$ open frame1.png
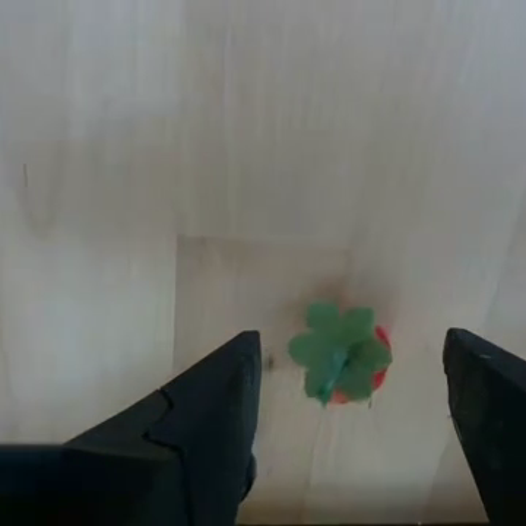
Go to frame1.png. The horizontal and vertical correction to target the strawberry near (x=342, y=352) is 2 mm right and 10 mm down.
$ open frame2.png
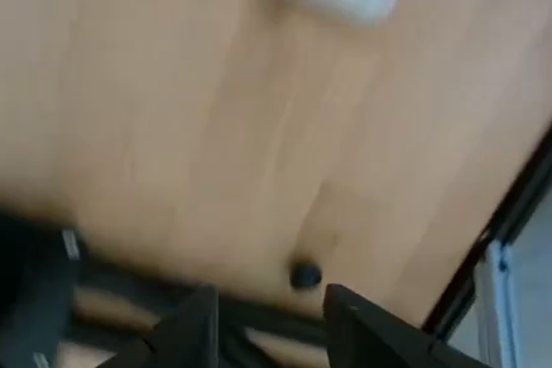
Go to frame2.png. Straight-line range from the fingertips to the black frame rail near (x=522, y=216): 319 mm.
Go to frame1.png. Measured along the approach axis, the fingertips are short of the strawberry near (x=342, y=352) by 17 mm.
